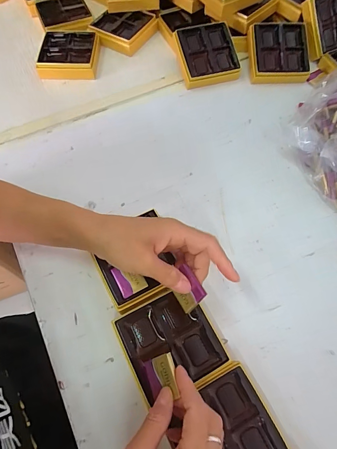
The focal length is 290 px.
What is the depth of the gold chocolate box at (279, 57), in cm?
51.2
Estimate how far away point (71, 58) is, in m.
0.514
